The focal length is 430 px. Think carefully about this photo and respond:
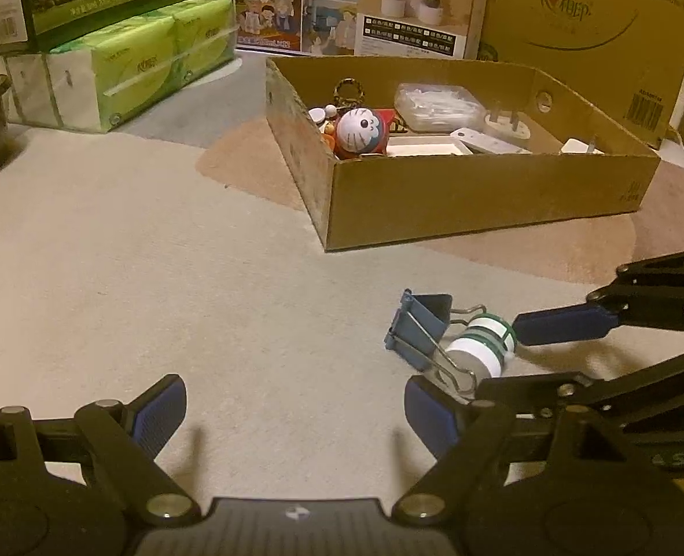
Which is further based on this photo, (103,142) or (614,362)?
(103,142)

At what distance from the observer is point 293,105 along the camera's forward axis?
0.956 ft

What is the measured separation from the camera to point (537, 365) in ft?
0.745

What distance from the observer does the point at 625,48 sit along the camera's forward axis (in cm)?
43.7

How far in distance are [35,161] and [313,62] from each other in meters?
0.291

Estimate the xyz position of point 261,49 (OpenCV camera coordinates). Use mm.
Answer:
(-113, -344, 577)

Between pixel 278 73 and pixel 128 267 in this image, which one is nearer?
pixel 128 267

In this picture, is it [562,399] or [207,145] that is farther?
[207,145]

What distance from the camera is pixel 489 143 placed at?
1.265 ft

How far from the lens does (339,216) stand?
0.254m

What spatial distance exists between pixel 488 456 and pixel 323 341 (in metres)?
0.154

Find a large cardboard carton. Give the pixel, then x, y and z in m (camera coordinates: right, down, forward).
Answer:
[580,9], at (0.331, -0.353, 0.429)

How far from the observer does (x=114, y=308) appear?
0.223 meters

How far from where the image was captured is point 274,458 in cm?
17.6

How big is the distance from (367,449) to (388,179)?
0.483 ft

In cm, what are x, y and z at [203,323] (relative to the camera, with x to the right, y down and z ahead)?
(-7.4, 2.5, 22.3)

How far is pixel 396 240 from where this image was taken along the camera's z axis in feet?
0.941

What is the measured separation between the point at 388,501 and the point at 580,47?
0.596 metres

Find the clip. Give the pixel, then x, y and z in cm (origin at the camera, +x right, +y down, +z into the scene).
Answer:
(415,320), at (3.5, 2.0, 20.1)
